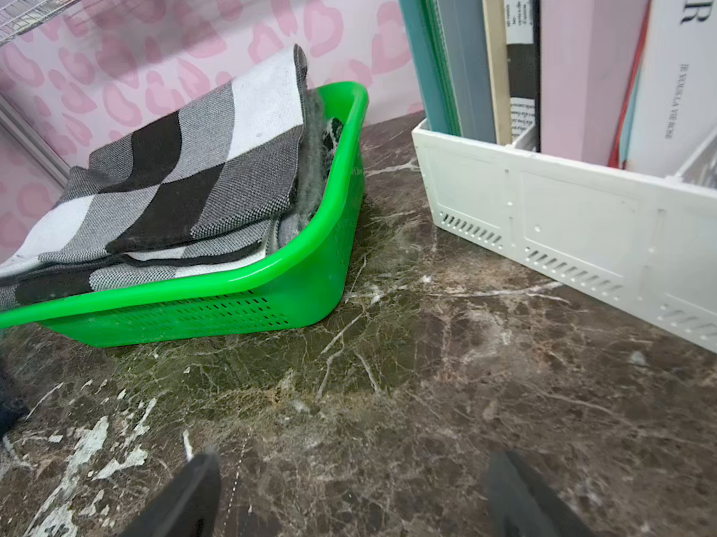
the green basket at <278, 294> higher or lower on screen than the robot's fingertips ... higher
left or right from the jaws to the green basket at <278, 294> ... left
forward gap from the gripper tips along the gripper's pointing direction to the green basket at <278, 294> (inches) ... 6
